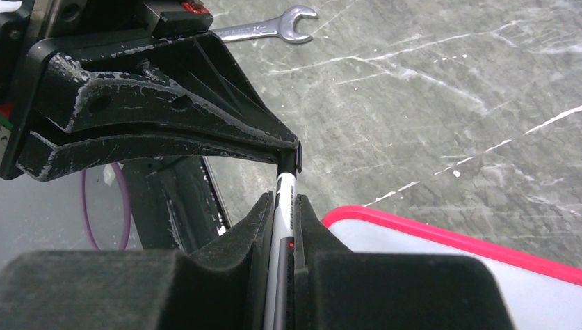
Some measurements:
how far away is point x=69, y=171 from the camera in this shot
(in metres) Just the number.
0.115

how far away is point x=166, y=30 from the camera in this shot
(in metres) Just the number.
0.127

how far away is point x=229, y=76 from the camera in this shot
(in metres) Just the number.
0.174

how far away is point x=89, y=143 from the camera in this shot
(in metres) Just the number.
0.109

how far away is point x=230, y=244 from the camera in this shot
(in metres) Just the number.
0.085

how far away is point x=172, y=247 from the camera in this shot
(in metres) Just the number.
0.381

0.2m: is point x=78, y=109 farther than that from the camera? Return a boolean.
false

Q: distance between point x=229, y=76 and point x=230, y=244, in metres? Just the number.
0.116

